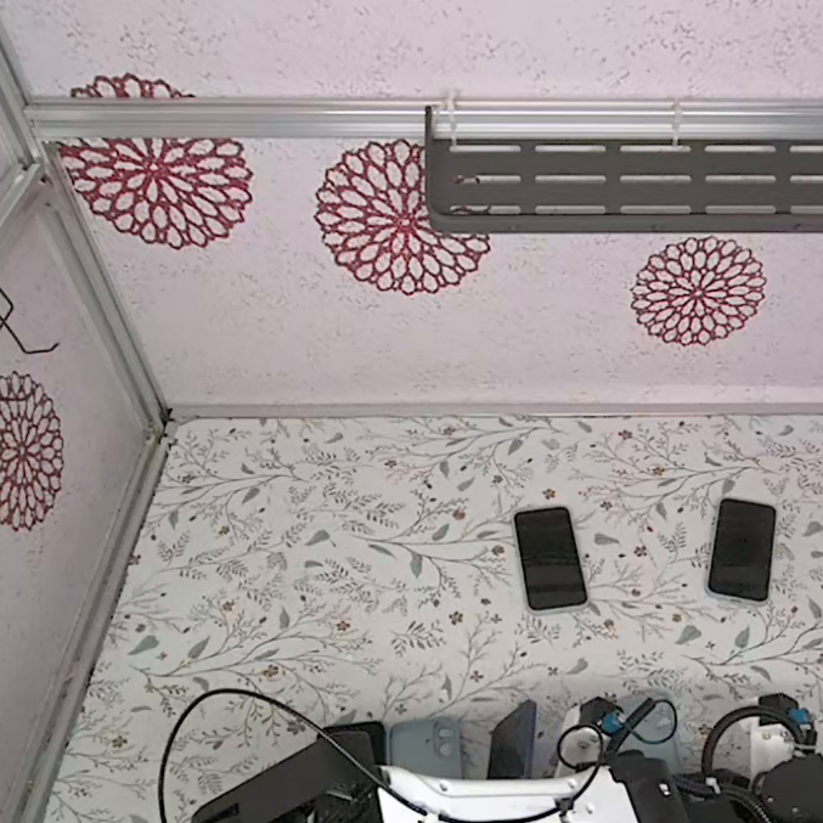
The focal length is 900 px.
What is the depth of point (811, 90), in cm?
94.4
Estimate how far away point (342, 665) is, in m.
0.990
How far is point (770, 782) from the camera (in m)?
0.707
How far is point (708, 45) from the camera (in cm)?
90.6
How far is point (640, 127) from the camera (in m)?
0.943
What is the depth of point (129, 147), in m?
0.978
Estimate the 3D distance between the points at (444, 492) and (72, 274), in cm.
50.5
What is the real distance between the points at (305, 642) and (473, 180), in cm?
55.2
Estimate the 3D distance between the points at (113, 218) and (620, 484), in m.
0.678
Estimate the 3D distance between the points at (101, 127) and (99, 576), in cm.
52.5
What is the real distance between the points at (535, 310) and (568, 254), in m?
0.096
